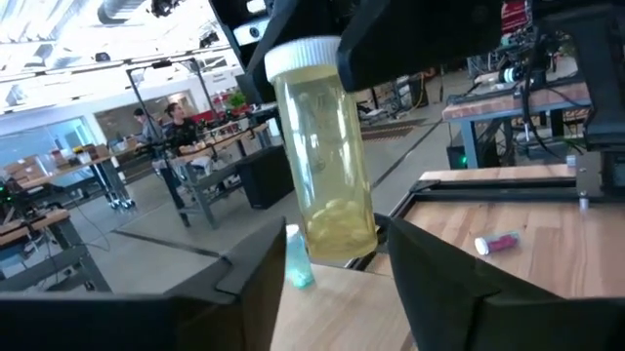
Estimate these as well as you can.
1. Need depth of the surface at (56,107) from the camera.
~4.66 m.
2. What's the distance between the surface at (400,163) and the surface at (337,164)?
~3.67 m.
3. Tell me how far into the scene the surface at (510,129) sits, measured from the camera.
~2.43 m.
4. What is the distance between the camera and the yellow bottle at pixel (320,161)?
~0.09 m.
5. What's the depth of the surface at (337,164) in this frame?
~0.09 m.
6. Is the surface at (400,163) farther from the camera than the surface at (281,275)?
Yes.
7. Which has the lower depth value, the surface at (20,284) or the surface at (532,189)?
The surface at (532,189).
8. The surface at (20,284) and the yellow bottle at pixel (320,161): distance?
~3.07 m.
